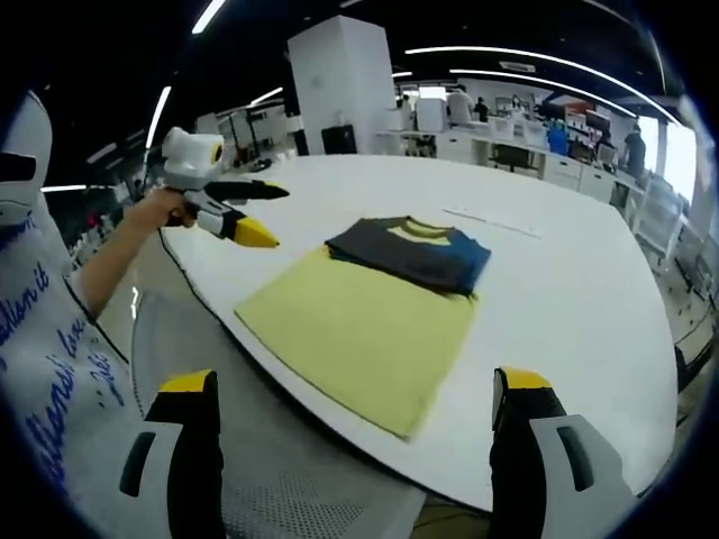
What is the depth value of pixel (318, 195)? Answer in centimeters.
83.8 centimeters.
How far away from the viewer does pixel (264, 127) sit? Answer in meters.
5.304 meters.
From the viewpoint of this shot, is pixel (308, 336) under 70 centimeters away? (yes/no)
Yes.
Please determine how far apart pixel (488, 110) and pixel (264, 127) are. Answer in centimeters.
604.6 centimeters.
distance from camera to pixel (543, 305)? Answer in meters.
0.306 meters.
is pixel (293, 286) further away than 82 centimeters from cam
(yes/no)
No.
